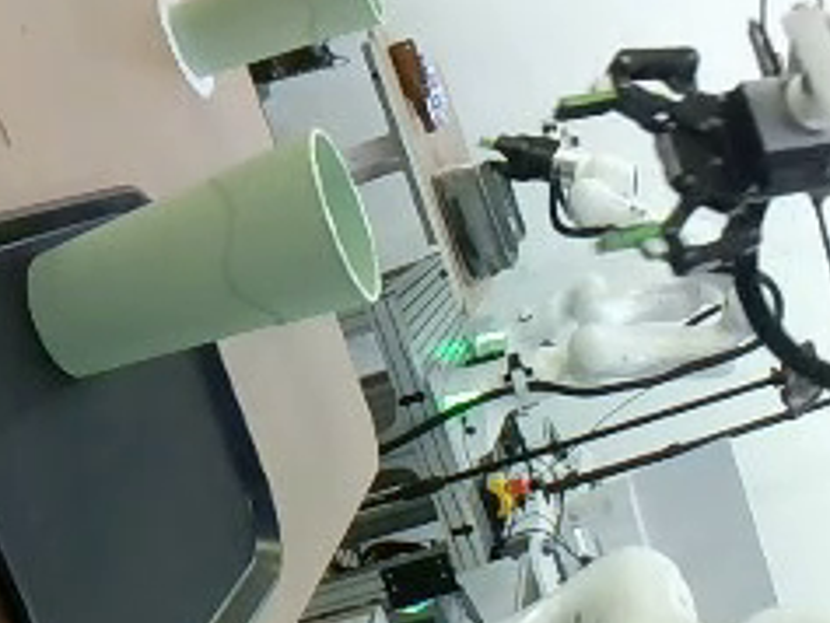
What's the physical length of the mint cup at (x=260, y=250)? Tell me briefly.
Answer:
Best guess, 0.165 m.
